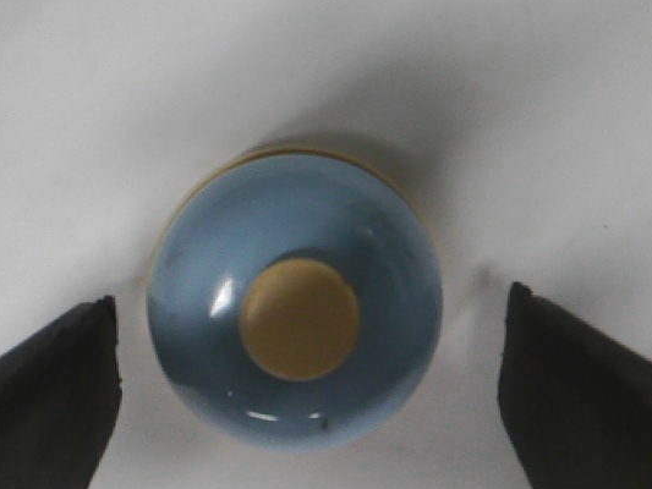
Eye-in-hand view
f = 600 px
how much farther pixel (464, 449) is than pixel (193, 212) ... 3.1 centimeters
pixel (464, 449) to pixel (20, 355) straight line ... 10.2 centimeters
pixel (81, 372) distance from lens ... 9.6 centimeters
pixel (71, 241) compared to pixel (20, 355), nearer ... Pixel (20, 355)
pixel (14, 308) to pixel (81, 372) straight line ... 5.4 centimeters
pixel (262, 285) depth from viewpoint ... 10.3 centimeters
depth to pixel (14, 308) ... 13.9 centimeters
